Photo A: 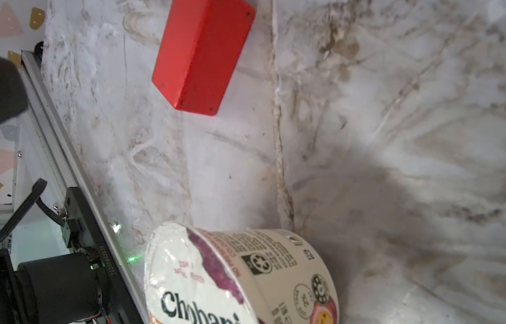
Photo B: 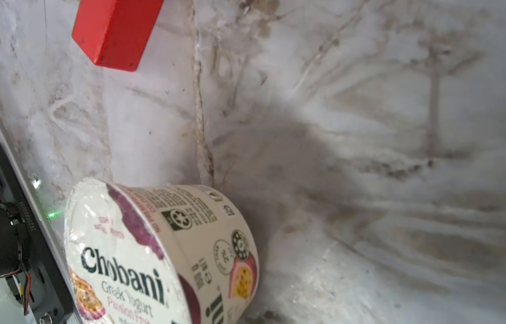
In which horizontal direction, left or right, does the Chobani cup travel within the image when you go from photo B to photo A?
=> Right.
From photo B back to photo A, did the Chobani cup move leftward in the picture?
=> No.
